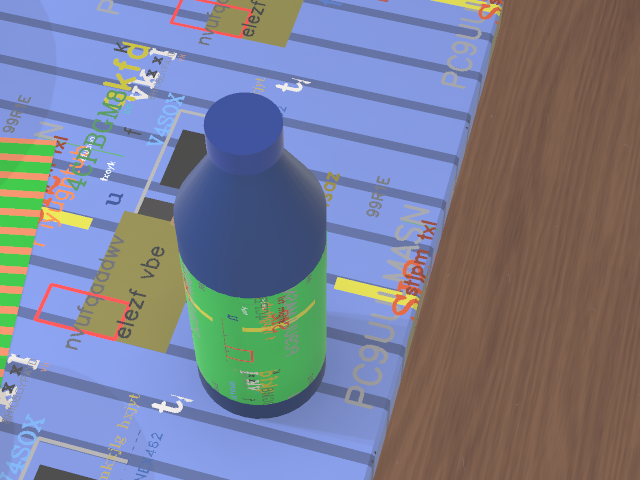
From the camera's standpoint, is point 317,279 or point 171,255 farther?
point 171,255

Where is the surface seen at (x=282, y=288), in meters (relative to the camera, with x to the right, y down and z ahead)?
(-0.015, 0.020, 0.562)

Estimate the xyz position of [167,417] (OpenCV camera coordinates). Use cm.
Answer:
(-7.3, 8.5, 65.7)

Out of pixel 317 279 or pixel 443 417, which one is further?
pixel 443 417

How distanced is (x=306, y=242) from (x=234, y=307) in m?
0.045

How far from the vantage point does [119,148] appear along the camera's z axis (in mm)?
746

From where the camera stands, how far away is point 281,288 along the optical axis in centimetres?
56.1

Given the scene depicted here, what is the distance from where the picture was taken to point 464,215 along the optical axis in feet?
5.798

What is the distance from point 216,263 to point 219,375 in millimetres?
99

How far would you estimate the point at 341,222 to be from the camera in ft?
2.358

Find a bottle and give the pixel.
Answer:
(254, 262)

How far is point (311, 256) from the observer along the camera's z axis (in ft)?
1.835

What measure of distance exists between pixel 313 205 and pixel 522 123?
133.3 cm

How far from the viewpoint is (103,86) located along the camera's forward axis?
2.525ft

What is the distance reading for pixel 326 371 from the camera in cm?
67.0

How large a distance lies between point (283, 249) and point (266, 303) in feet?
0.106

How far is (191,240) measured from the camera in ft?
1.806

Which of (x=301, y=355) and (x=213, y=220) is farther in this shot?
(x=301, y=355)
